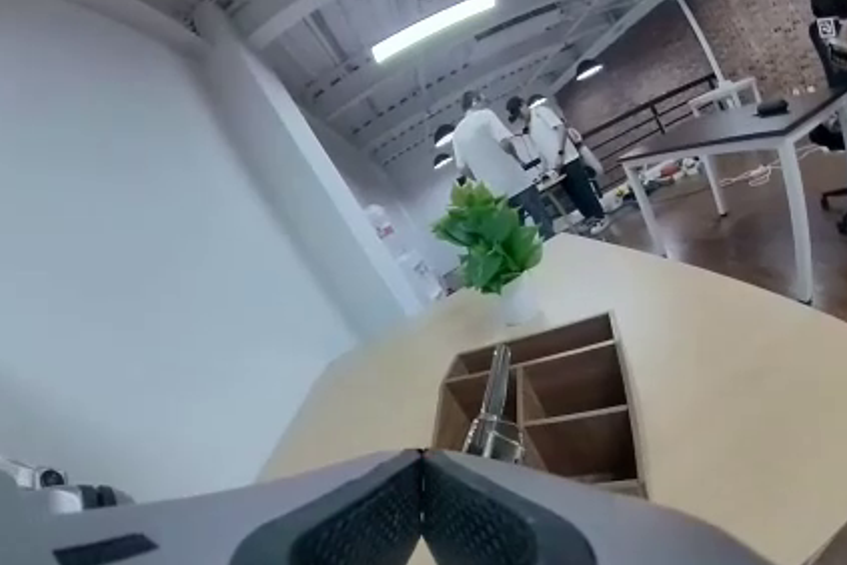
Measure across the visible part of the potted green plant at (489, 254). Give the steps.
True size ≈ 13.0 cm
Edges: (464, 280), (520, 224)
Size in pixels = √((520 - 464)² + (280 - 224)²) = 79 px
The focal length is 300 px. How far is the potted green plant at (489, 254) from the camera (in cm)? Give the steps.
Depth = focal length · true size / size in pixels = 300 · 13.0 / 79 = 49.4 cm
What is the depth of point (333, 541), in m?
0.066
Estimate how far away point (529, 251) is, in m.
0.487
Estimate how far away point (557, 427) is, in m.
0.214
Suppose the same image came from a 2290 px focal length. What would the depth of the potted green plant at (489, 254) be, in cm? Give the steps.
Depth = focal length · true size / size in pixels = 2290 · 13.0 / 79 = 376.8 cm
